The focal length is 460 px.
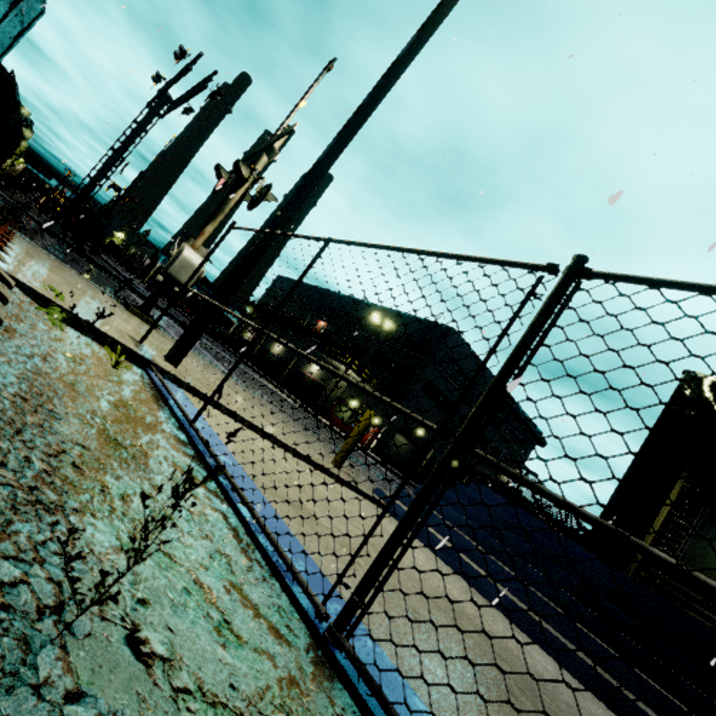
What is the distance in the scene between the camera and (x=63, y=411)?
2.40m

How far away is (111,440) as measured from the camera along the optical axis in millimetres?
2549

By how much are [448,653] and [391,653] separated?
2.93ft

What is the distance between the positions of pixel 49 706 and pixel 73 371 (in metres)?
2.79

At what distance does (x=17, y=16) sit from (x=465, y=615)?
2025 inches

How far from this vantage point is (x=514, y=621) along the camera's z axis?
6236 millimetres

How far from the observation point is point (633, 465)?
1105 centimetres

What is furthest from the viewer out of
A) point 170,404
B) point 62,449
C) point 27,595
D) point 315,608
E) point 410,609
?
point 170,404

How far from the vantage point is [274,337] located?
3.75 meters

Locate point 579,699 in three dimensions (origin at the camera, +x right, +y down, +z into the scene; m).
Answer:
(2.10, 3.27, 4.69)

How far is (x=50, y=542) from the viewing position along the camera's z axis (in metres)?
1.39

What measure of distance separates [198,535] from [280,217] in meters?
4.87

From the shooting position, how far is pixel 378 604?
9.98 feet

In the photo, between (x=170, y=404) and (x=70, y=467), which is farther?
(x=170, y=404)

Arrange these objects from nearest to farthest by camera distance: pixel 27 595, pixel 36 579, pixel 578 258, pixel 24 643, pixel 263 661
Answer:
pixel 24 643 < pixel 27 595 < pixel 36 579 < pixel 263 661 < pixel 578 258

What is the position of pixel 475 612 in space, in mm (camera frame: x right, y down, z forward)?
(1242, 2731, 5143)

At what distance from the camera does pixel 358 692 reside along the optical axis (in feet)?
6.06

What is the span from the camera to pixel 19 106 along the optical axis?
25.4m

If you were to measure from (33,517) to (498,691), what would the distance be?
120 inches

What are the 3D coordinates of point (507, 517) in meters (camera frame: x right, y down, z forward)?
(2.78, 2.99, 9.02)

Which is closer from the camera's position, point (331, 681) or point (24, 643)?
point (24, 643)

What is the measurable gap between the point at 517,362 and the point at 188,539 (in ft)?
5.75

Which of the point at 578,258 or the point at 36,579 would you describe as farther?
the point at 578,258
